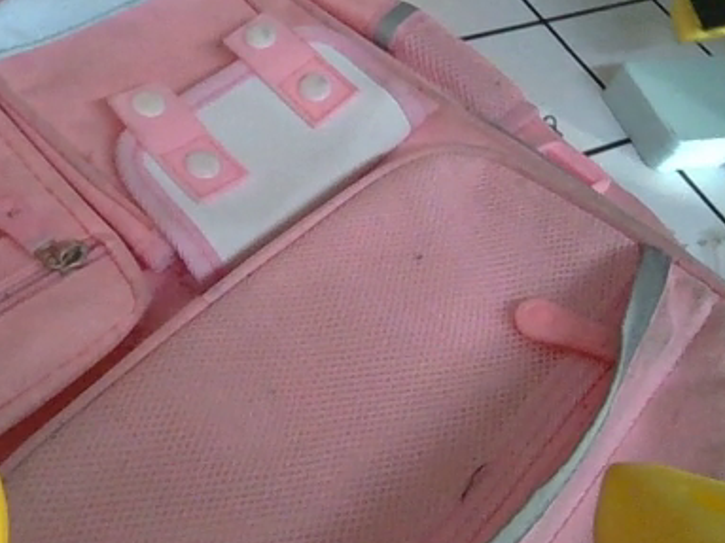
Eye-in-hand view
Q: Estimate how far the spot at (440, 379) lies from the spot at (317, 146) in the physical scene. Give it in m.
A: About 0.105 meters
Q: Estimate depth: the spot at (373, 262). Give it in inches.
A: About 9.5 inches
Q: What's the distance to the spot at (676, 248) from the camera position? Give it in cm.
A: About 25.4 centimeters
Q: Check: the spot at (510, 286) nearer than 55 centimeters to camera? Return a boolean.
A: True
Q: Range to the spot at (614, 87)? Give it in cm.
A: About 44.5 centimeters
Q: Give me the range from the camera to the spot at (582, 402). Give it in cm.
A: About 22.0 centimeters
